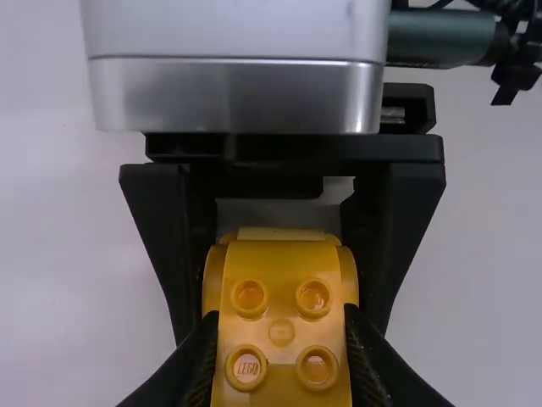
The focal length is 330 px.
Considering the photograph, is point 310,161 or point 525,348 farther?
point 525,348

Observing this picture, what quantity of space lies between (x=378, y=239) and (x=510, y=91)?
0.052m

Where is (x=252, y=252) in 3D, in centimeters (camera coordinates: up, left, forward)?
(-1.3, 0.7, 9.7)

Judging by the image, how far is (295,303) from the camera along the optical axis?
87 mm

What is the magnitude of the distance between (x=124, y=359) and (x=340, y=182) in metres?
0.129

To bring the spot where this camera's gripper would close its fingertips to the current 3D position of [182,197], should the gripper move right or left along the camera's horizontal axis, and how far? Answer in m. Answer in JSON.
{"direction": "left", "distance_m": 0.029}

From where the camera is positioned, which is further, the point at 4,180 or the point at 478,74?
the point at 478,74

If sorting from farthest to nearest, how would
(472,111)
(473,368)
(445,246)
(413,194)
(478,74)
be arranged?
1. (478,74)
2. (472,111)
3. (445,246)
4. (473,368)
5. (413,194)

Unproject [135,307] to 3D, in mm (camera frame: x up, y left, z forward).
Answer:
(-43, 61, 141)

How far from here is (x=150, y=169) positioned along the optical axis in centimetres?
9.8

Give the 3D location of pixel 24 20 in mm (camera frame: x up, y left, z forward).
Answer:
(138, 188, 244)

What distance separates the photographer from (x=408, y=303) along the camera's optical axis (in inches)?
5.73

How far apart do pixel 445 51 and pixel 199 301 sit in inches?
3.88

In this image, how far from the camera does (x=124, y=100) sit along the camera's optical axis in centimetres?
5.3

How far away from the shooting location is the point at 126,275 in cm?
14.8

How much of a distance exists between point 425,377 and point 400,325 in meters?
0.021

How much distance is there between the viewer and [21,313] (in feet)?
0.451

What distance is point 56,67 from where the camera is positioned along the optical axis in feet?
0.718

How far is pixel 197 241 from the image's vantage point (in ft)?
0.376

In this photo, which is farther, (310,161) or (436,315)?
(436,315)

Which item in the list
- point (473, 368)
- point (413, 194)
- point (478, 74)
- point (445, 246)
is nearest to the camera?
point (413, 194)

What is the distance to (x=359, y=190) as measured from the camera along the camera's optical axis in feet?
0.431

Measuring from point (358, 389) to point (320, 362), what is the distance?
1.1 cm

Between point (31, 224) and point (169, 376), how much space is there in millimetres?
143

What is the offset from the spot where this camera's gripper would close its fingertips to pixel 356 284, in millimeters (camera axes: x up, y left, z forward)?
(11, -24, 7)

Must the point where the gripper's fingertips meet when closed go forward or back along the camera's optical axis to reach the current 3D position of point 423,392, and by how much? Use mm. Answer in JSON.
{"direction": "back", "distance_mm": 41}

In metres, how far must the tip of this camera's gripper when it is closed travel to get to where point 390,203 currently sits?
0.050
